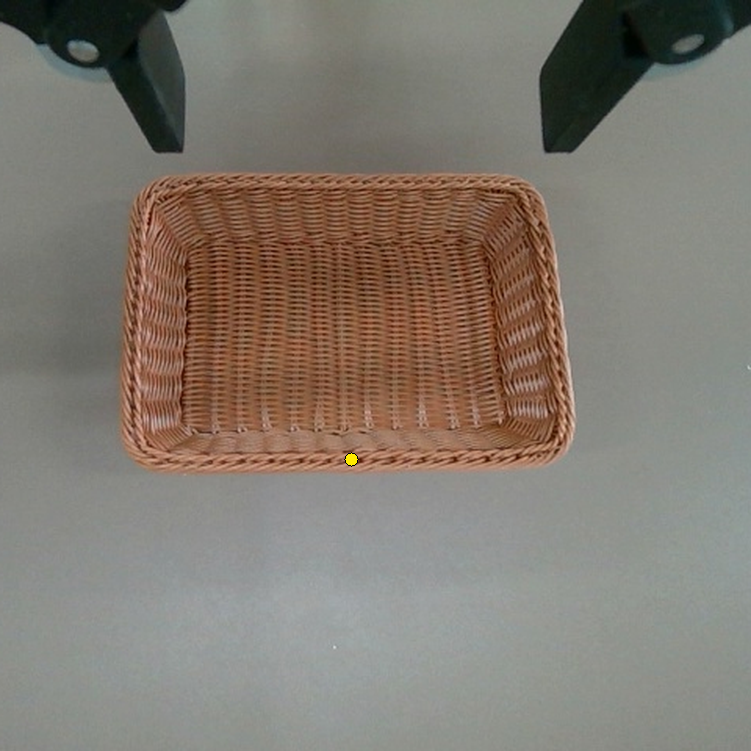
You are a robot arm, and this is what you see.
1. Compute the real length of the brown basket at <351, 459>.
About 34.2 centimeters.
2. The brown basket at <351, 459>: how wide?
About 24.0 centimeters.
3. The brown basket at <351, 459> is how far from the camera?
About 44.8 centimeters.
